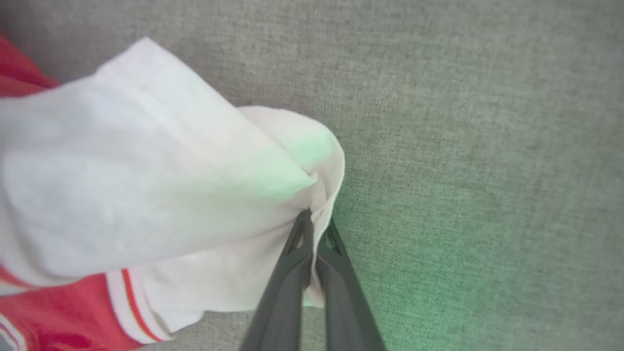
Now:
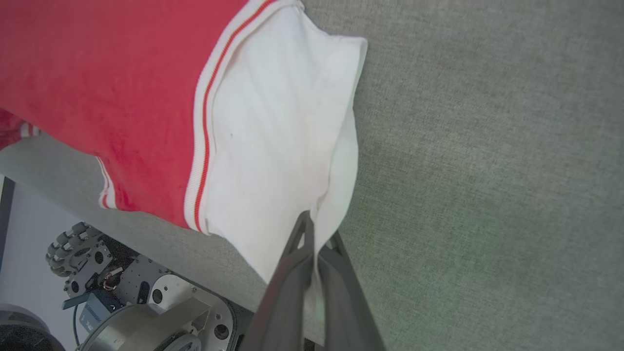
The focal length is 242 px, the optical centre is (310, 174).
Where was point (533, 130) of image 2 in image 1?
out of view
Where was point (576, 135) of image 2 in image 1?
out of view
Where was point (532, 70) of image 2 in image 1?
out of view
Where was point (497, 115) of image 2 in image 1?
out of view
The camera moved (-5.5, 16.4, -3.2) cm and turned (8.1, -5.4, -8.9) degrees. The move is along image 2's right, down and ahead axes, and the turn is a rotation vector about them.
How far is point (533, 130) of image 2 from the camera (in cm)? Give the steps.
Match in image 1: out of view, so can't triangulate
Depth: about 11.0 cm
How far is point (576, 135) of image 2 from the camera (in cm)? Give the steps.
Match in image 1: out of view, so can't triangulate
Depth: about 10.5 cm
